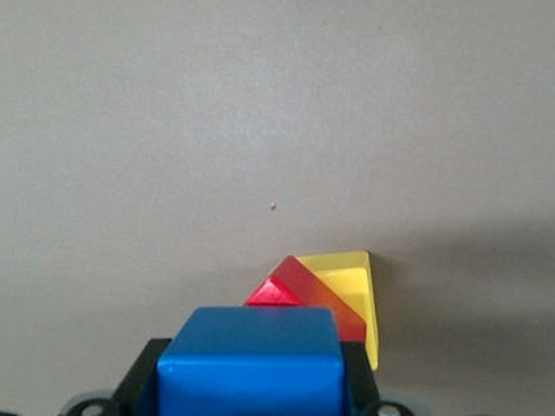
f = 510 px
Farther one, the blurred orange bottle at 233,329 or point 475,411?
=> This photo doesn't show any blurred orange bottle.
